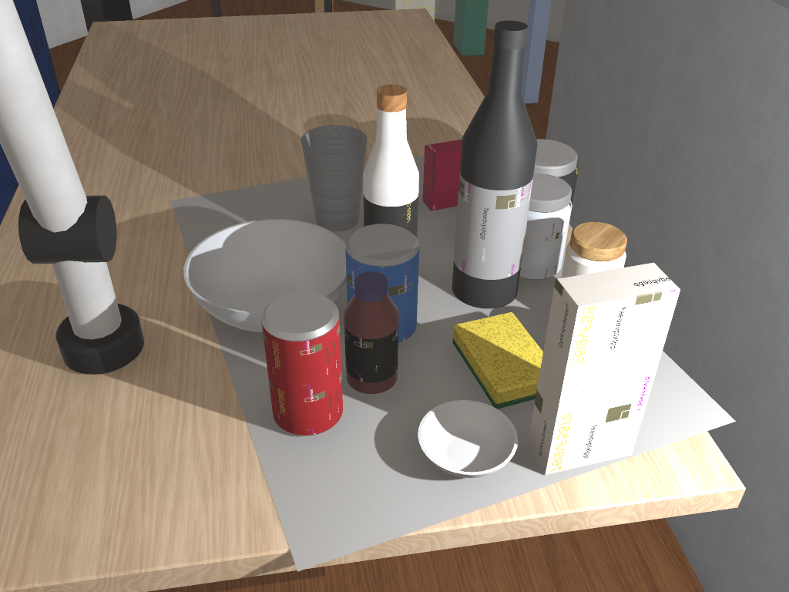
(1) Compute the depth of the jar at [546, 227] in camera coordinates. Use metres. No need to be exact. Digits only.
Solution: 0.85
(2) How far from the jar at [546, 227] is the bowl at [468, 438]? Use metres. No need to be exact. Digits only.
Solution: 0.28
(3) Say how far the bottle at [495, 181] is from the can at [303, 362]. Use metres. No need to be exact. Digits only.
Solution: 0.27
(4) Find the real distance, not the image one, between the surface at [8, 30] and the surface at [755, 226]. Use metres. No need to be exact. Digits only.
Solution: 1.03
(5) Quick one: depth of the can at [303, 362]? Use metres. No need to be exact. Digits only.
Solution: 0.64
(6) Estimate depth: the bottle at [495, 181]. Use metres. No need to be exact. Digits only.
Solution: 0.76
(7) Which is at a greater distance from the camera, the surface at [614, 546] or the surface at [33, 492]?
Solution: surface at [614, 546]
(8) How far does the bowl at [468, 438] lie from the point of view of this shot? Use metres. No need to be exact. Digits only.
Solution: 0.69
